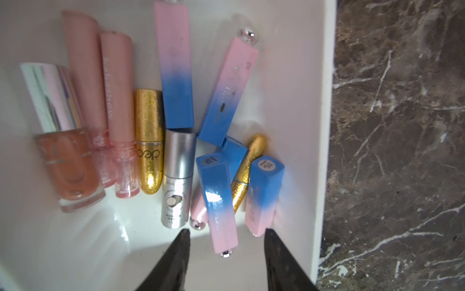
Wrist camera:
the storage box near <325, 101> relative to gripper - right: 1.9 in, up: 2.7 in, forward: 0.8 in
